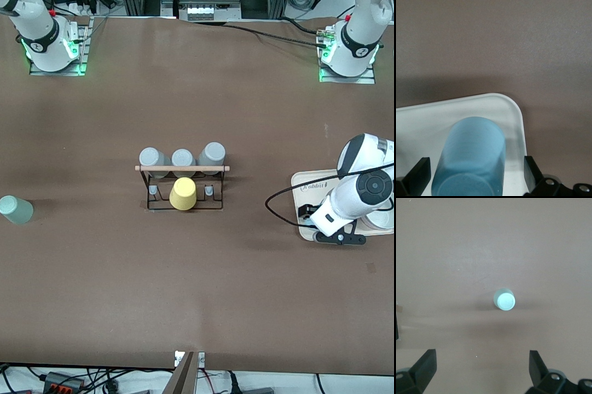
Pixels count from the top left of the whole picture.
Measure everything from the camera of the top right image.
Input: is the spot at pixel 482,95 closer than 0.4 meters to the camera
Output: yes
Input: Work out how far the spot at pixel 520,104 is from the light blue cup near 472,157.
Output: 0.097 meters
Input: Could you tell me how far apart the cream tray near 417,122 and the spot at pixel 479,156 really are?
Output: 0.109 meters
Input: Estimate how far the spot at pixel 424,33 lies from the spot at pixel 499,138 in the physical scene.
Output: 0.147 meters
